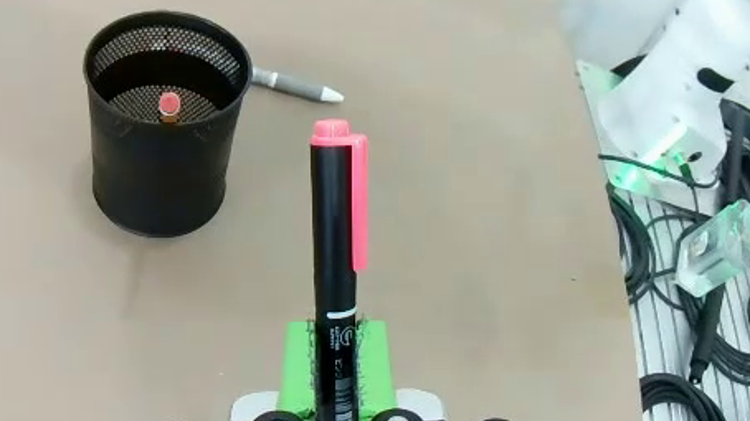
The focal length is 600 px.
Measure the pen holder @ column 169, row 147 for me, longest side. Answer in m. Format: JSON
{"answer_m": 0.121}

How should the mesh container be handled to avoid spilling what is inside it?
Keep it upright and steady.

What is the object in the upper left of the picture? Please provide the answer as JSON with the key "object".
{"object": "black mesh pen holder"}

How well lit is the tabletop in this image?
Brightly and fairly evenly lit.

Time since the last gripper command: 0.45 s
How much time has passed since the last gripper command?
The last gripper command was issued 0.45 s ago.

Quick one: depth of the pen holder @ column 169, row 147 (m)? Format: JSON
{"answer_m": 0.268}

